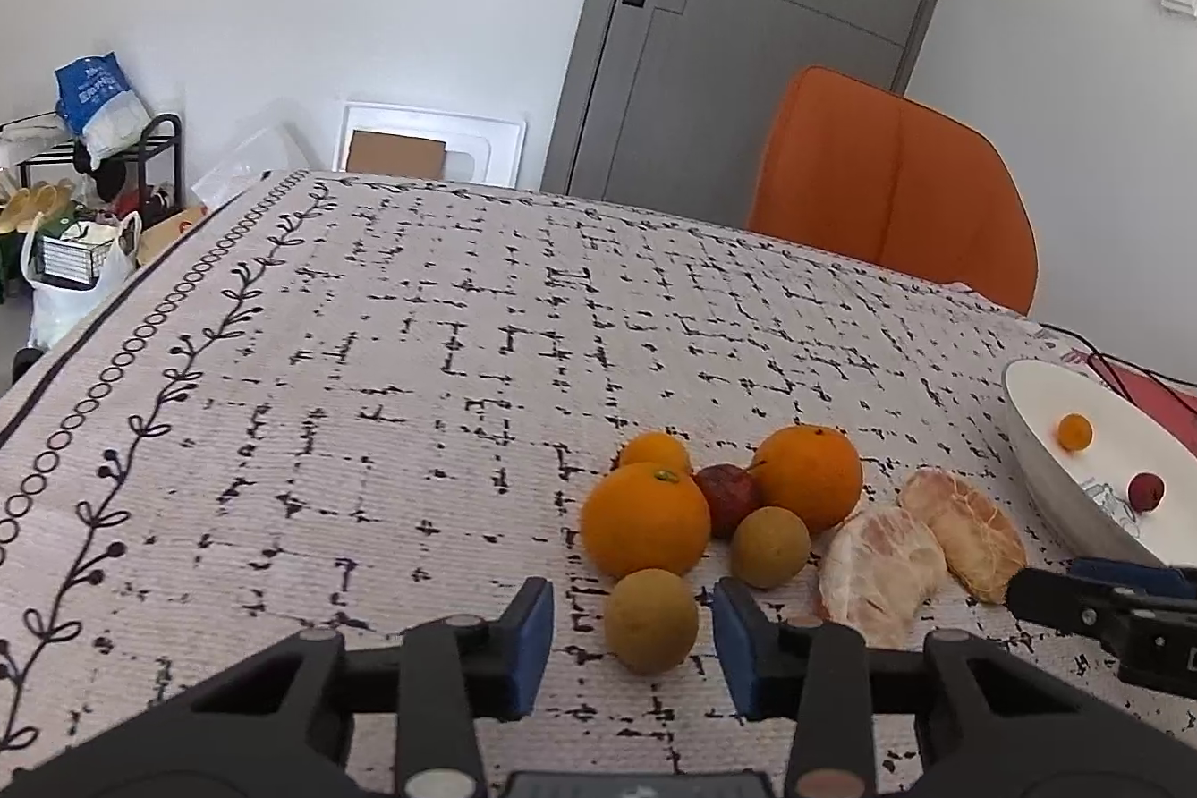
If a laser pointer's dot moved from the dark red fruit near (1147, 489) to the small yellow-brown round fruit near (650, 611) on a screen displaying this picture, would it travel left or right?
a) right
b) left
b) left

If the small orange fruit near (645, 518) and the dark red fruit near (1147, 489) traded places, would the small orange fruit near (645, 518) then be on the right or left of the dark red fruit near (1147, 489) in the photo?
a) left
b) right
b) right

